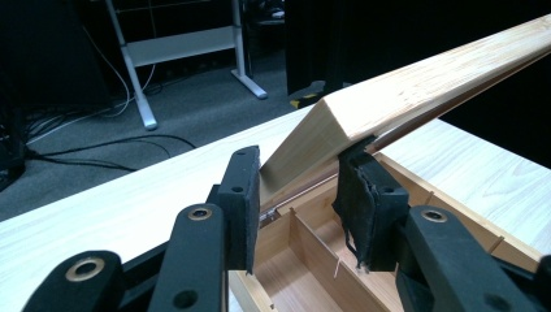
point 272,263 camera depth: 32 cm
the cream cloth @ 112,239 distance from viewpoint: no cream cloth visible
